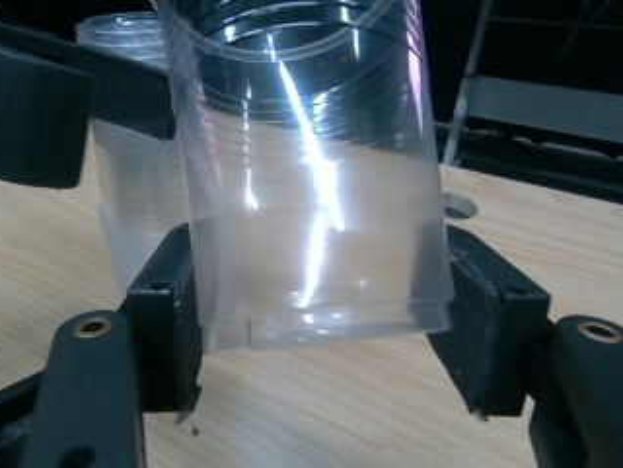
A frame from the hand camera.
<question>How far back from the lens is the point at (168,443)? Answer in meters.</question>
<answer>Depth: 0.213 meters.</answer>
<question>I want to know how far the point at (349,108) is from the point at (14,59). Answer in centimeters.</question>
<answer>The distance is about 5.9 centimeters.</answer>
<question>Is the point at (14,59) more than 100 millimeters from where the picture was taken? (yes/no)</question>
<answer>no</answer>
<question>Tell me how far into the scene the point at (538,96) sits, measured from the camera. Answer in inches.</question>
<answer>That's 59.2 inches.</answer>
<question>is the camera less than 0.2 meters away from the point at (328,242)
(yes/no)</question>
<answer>yes</answer>
